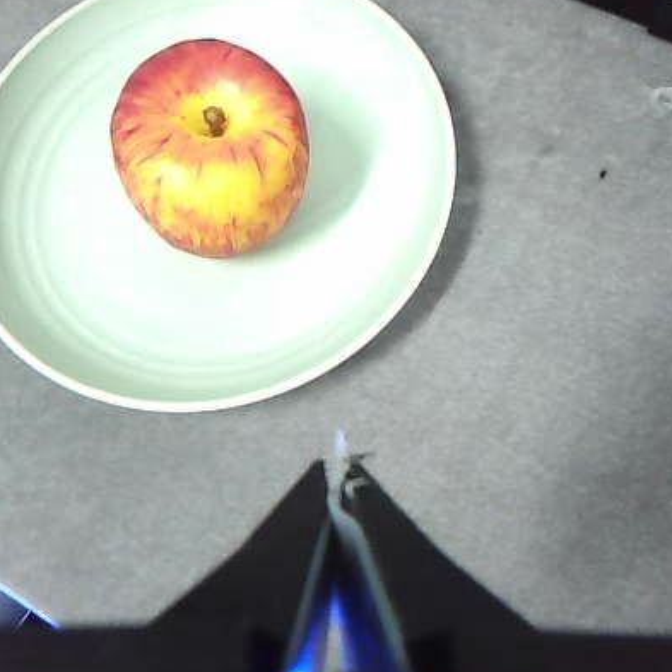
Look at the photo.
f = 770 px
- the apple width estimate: 0.066 m
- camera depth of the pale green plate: 0.303 m
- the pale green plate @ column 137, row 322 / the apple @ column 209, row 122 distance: 0.087 m
